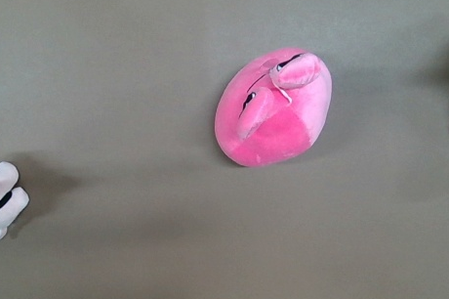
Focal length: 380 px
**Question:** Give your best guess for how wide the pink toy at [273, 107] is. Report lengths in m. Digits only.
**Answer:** 0.147

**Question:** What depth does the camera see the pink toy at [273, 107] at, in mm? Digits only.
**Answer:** 474

